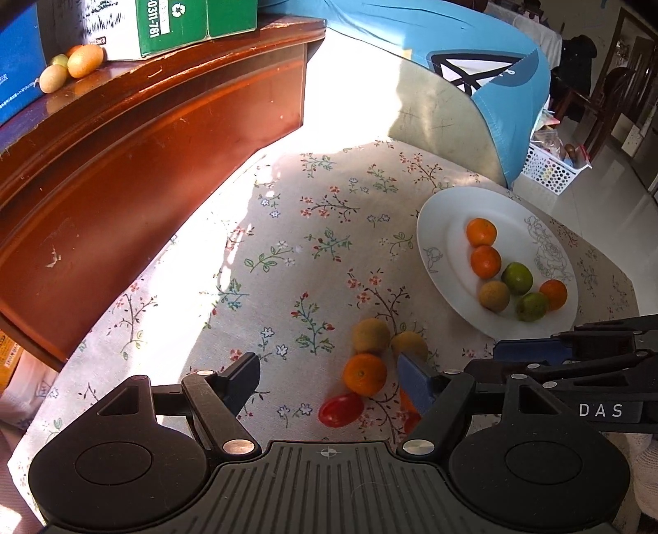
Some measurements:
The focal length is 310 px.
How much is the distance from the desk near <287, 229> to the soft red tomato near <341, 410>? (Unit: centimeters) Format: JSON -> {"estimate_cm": 17.5}
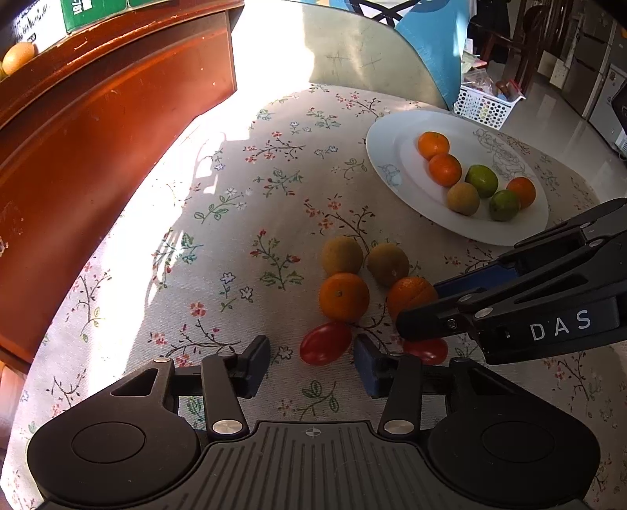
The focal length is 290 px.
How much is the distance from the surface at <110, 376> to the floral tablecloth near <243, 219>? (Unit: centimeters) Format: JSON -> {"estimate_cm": 15.2}
